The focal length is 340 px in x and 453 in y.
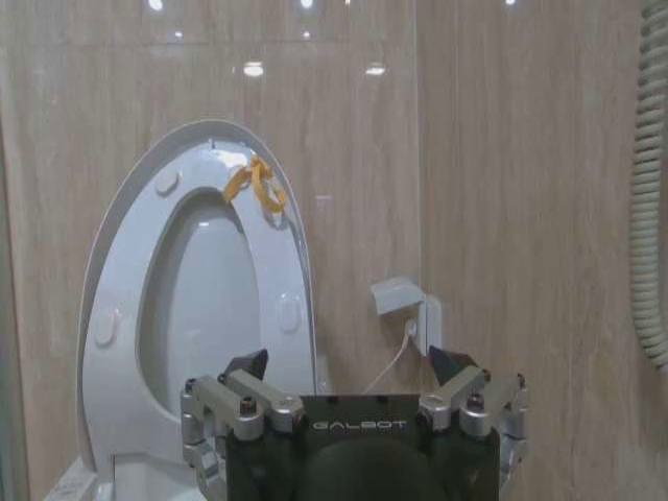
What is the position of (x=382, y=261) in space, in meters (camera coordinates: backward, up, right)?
(-0.935, -0.015, 0.128)

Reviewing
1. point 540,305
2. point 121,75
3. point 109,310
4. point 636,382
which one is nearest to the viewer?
point 636,382

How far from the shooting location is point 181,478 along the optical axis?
0.57 meters

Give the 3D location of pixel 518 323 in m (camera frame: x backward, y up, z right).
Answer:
(-0.486, -0.075, 0.264)

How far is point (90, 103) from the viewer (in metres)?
0.85

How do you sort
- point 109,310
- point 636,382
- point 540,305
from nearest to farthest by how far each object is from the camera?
point 636,382, point 540,305, point 109,310

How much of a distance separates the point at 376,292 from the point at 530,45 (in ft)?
1.62

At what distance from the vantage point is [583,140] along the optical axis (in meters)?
0.36

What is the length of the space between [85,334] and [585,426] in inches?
27.88

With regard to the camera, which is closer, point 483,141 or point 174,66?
point 483,141

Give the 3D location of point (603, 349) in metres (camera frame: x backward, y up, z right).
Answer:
(-0.341, -0.073, 0.274)

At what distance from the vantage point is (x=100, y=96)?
0.84m

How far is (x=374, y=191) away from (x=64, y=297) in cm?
84.7

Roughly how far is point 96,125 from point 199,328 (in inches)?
21.73

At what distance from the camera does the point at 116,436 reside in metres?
0.55

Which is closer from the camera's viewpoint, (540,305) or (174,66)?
(540,305)

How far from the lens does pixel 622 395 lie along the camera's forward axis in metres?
0.32

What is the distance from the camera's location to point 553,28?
1.339 ft

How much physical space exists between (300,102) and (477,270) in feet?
1.81

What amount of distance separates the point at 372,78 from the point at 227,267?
54.5 centimetres

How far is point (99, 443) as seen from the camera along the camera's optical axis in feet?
1.81

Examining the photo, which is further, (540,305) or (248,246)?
(248,246)

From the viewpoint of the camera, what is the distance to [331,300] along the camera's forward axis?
93.0cm
